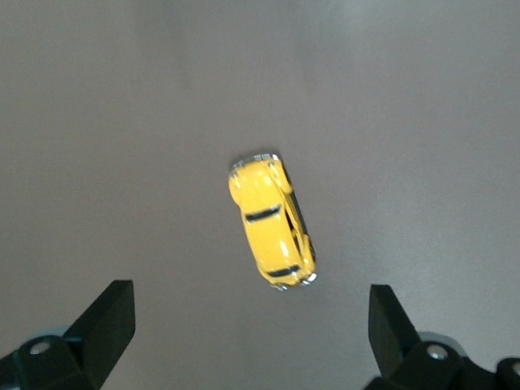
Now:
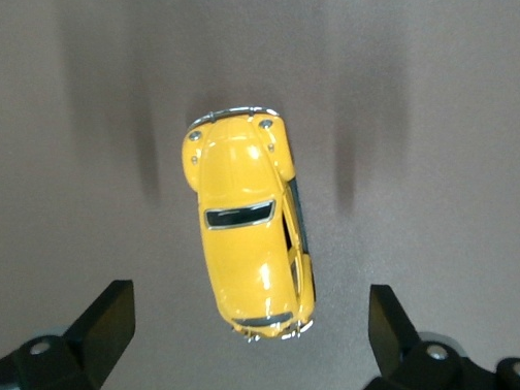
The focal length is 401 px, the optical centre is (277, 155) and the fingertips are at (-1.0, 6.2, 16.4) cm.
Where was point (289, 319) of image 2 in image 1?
[298, 269]
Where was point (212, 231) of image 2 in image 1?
[249, 224]
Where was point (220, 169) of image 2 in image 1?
[250, 191]
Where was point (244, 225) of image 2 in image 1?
[265, 219]
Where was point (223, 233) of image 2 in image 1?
[255, 224]
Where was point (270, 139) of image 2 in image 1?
[275, 172]
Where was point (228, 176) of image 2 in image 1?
[255, 195]
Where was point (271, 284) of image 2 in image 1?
[286, 251]
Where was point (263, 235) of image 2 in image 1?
[276, 223]
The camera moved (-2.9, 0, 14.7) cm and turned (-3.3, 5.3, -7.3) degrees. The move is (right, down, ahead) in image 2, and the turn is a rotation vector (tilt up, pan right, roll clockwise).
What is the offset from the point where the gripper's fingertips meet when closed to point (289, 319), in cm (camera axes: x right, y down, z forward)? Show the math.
In image 1: (298, 269)
Lens distortion: small
Corrected for the turn = (298, 269) rotated by (3.3, -5.3, 7.3) degrees = (248, 244)
Disparity in y = 244 − 319 = -75 px
Pixels from centre = 244 − 155 = 89 px
Depth = (focal length × move down − pixels from centre × move ahead) / disparity = (401 × 0 − 89 × 14.7) / (-75) = (0 − 1308.3) / (-75) = -1308.3 / (-75) = 17.4 cm
Right of the camera = (x − centre x) × depth / focal length = (289 − 277) × 17.4 / 401 = 0.5 cm
Down from the camera = (y − centre y) × depth / focal length = (319 − 155) × 17.4 / 401 = 7.1 cm
From the fingertips = (right, down, depth) − fingertips = (0.5, 7.1, 17.4) − (-1.0, 6.2, 16.4) = (1.5, 0.9, 1.0) cm
Is that point where the fingertips would close? maybe
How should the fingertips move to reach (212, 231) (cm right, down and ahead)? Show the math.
In image 1: (249, 224)
Lens distortion: small
Corrected for the turn = (249, 224) rotated by (3.3, -5.3, 7.3) degrees = (205, 195)
Disparity in y = 195 − 231 = -36 px
Pixels from centre = 195 − 155 = 40 px
Depth = (focal length × move down − pixels from centre × move ahead) / disparity = (401 × 0 − 40 × 14.7) / (-36) = (0 − 588) / (-36) = -588 / (-36) = 16.3 cm
Right of the camera = (x − centre x) × depth / focal length = (212 − 277) × 16.3 / 401 = -2.6 cm
Down from the camera = (y − centre y) × depth / focal length = (231 − 155) × 16.3 / 401 = 3.1 cm
From the fingertips = (right, down, depth) − fingertips = (-2.6, 3.1, 16.3) − (-1.0, 6.2, 16.4) = (-1.6, -3.1, -0.1) cm
Is that point where the fingertips would close? no
